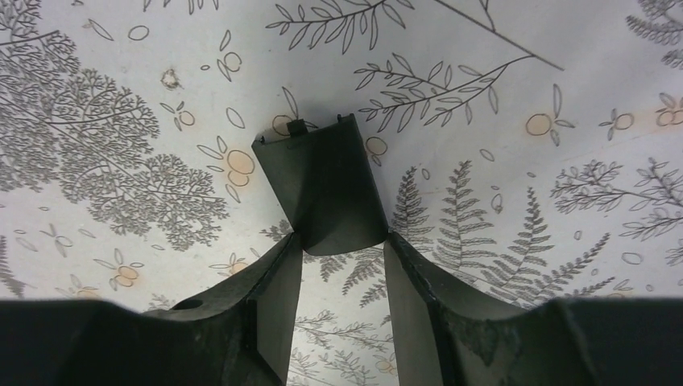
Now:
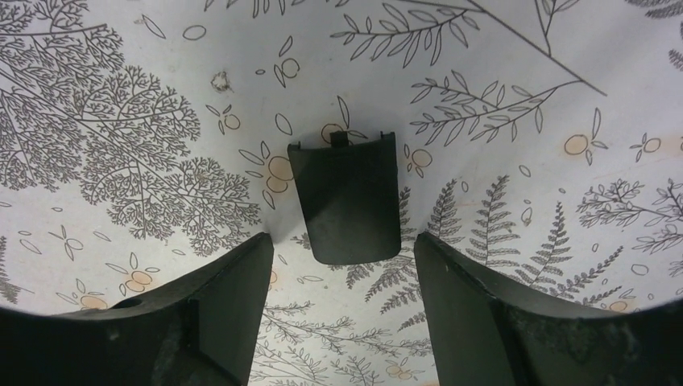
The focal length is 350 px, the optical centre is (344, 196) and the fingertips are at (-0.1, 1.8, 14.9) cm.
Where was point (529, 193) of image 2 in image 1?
[496, 178]
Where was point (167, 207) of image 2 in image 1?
[141, 203]
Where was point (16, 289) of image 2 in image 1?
[21, 284]
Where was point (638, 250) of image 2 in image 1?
[627, 237]
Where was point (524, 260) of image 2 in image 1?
[502, 250]
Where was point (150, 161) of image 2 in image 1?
[118, 159]
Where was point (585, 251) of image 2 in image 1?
[568, 239]
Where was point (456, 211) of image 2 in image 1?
[421, 200]
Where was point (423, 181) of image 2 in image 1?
[381, 169]
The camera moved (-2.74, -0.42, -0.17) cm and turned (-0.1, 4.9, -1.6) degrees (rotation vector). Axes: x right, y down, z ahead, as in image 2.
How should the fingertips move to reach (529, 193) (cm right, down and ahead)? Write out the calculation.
In image 1: (496, 178)
Lens distortion: small
With the camera's turn undone = (496, 178) rotated by (0.1, -4.9, 1.6) degrees = (462, 182)
Shift in x = 462 - 529 = -67 px
Pixels from centre = 462 - 344 = 118 px
Depth = (focal length * move right - pixels from centre * move ahead) / shift = (350 * (-2.74) - 118 * (-0.17)) / (-67) = (-959 - (-20.06)) / (-67) = -938.94 / (-67) = 14.0 cm
Right of the camera = (x - centre x) * depth / focal length = (529 - 344) * 14.0 / 350 = 7.4 cm
Down from the camera = (y - centre y) * depth / focal length = (193 - 196) * 14.0 / 350 = -0.1 cm
Offset = (right, down, depth) - fingertips = (7.4, -0.1, 14.0) - (-0.1, 1.8, 14.9) = (7.5, -1.9, -0.9) cm
Would closing now pinch that exact spot? no
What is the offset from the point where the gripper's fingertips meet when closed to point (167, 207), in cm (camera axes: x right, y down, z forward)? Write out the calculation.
In image 1: (141, 203)
Lens distortion: small
With the camera's turn undone = (141, 203) rotated by (0.1, -4.9, 1.6) degrees = (99, 196)
Shift in x = 99 - 167 = -68 px
Pixels from centre = 99 - 344 = -245 px
Depth = (focal length * move right - pixels from centre * move ahead) / shift = (350 * (-2.74) - (-245) * (-0.17)) / (-68) = (-959 - 41.65) / (-68) = -1000.65 / (-68) = 14.7 cm
Right of the camera = (x - centre x) * depth / focal length = (167 - 344) * 14.7 / 350 = -7.4 cm
Down from the camera = (y - centre y) * depth / focal length = (207 - 196) * 14.7 / 350 = 0.5 cm
Offset = (right, down, depth) - fingertips = (-7.4, 0.5, 14.7) - (-0.1, 1.8, 14.9) = (-7.3, -1.3, -0.2) cm
Would closing now pinch that exact spot? no
